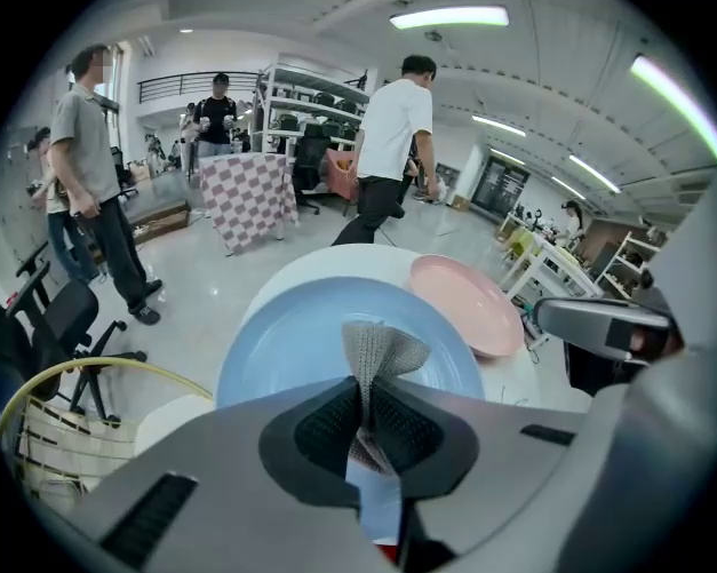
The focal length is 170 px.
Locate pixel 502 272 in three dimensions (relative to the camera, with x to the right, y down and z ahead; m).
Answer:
(2.188, -0.222, 2.179)

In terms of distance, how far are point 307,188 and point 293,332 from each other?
212.3cm

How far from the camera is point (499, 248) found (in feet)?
9.984

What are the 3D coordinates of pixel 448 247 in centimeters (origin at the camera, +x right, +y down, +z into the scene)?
(129.1, -56.4, 228.7)

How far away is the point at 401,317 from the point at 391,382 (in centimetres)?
14.5

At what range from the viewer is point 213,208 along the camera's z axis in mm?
929

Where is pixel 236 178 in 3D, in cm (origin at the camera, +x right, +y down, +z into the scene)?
(-83.6, -74.0, 93.8)

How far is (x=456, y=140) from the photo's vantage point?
11.782 ft

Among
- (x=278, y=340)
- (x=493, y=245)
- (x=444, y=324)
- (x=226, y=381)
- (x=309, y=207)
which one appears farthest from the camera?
(x=493, y=245)

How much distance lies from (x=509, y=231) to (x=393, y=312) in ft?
18.912

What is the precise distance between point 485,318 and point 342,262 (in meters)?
0.308

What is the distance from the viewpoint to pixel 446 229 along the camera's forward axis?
2888 millimetres

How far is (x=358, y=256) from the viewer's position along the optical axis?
0.353 metres

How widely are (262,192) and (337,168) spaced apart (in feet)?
4.161

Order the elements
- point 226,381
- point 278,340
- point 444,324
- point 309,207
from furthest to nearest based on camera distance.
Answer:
point 309,207, point 444,324, point 278,340, point 226,381

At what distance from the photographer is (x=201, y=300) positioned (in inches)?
36.06

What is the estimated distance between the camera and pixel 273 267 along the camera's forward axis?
4.186ft

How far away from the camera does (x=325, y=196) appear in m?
2.691

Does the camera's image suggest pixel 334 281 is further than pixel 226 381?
Yes

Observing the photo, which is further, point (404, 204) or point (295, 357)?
point (404, 204)

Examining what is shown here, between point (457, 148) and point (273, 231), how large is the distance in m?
5.340

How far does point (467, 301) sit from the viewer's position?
1.053 feet

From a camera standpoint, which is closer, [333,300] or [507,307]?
[333,300]
